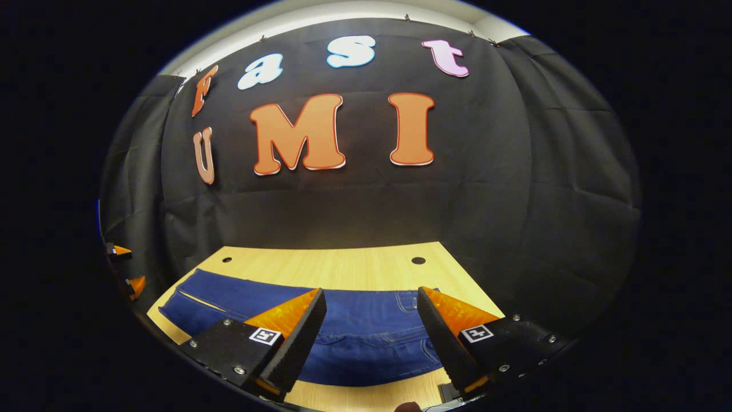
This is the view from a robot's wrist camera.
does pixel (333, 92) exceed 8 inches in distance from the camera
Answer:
yep
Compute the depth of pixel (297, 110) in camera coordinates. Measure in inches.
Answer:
18.5 inches
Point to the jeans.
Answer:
(366, 332)
